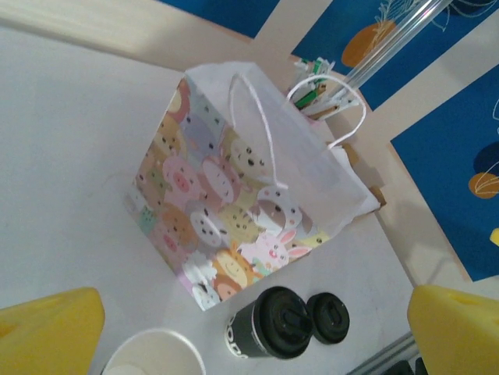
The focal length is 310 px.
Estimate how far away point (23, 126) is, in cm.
44.6
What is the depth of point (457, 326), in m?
0.073
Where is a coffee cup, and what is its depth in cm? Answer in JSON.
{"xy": [273, 327], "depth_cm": 36.5}
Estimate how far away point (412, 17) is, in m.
0.819
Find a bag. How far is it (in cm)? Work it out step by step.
Location: (239, 191)
Edge pixels: (170, 102), (291, 261)
Span in the image = √((291 − 170)² + (261 − 102)²) = 200 px
Real span ≈ 20.4 cm
Depth = focal length × real span ÷ span in the image = 310 × 20.4 ÷ 200 = 31.6 cm
